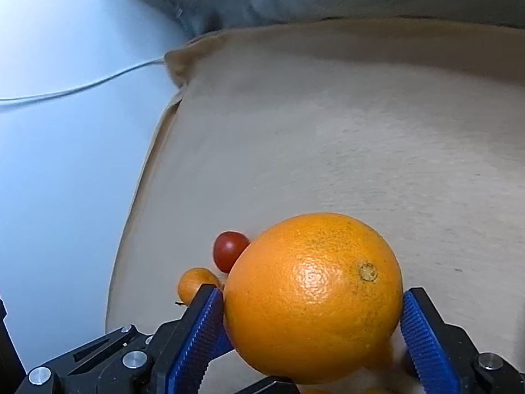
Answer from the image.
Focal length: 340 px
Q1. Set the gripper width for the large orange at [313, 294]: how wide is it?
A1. My estimate is 5.9 cm.

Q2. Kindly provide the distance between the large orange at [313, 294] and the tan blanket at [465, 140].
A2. About 13.3 cm.

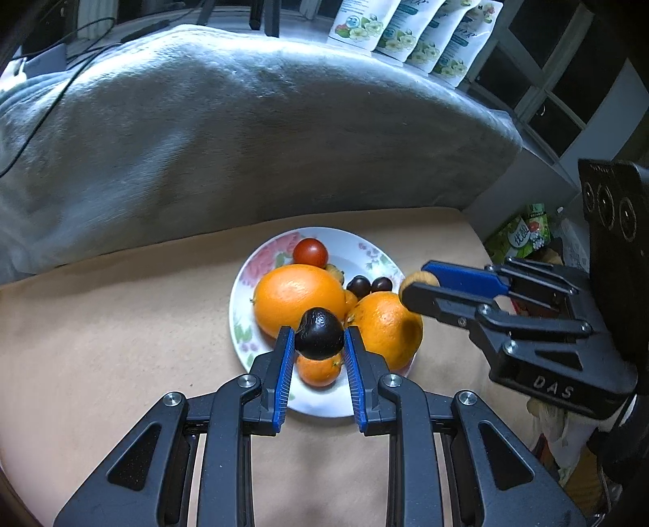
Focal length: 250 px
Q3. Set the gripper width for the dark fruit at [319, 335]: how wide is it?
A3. My estimate is 2.3 cm.

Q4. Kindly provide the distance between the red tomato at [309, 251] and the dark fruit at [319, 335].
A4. About 11.8 cm.

